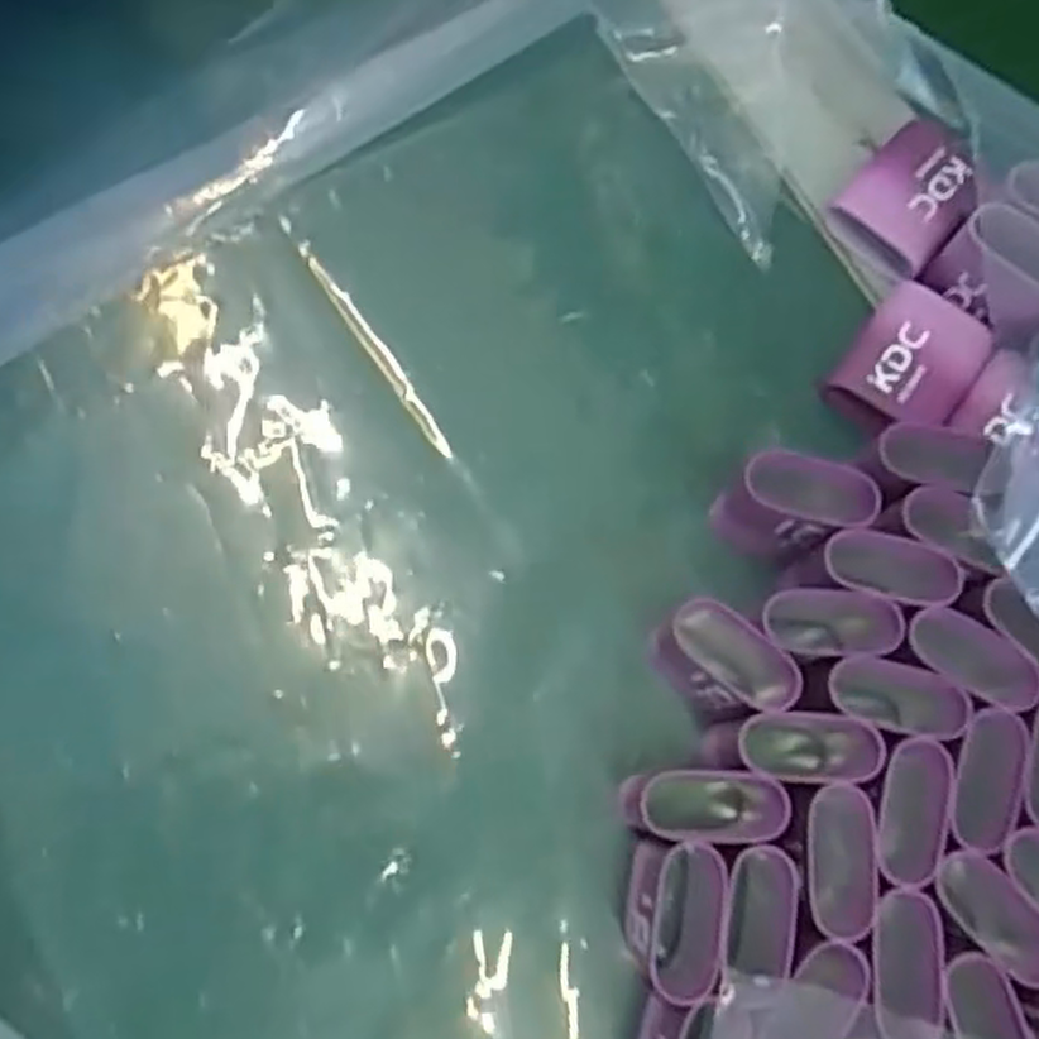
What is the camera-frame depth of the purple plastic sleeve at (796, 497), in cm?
27.2
